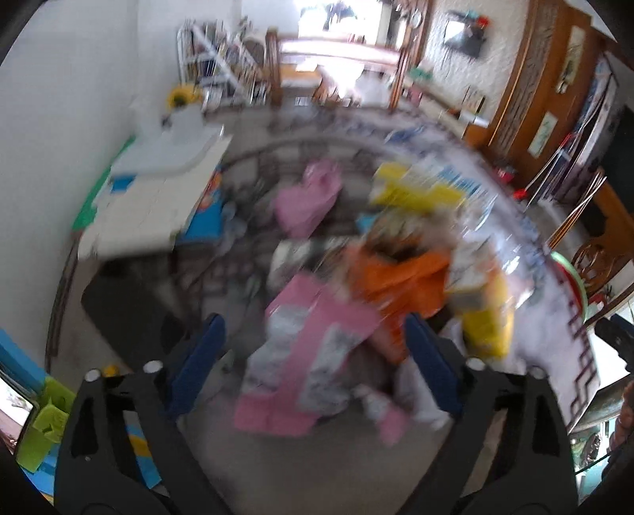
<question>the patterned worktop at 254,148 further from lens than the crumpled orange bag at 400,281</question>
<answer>yes</answer>
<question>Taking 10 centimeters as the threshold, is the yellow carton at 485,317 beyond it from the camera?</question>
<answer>yes</answer>
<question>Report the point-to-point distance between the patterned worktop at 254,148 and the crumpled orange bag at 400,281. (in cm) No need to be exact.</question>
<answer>35</answer>
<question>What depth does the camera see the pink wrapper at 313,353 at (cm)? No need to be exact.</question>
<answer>14</answer>
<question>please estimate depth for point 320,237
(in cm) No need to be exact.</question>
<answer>29</answer>
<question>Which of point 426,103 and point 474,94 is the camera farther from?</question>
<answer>point 426,103</answer>
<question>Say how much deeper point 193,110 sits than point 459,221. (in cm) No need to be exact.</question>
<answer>6</answer>
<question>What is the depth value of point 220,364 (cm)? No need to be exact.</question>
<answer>20</answer>
